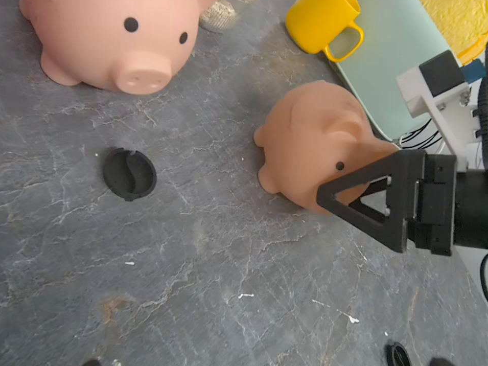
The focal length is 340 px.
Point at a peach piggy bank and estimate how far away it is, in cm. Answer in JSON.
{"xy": [317, 139], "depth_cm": 28.1}
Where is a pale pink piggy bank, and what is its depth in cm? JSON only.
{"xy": [113, 3], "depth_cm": 18.7}
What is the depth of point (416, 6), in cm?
51.3
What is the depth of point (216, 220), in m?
0.276
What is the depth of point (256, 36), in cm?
47.5
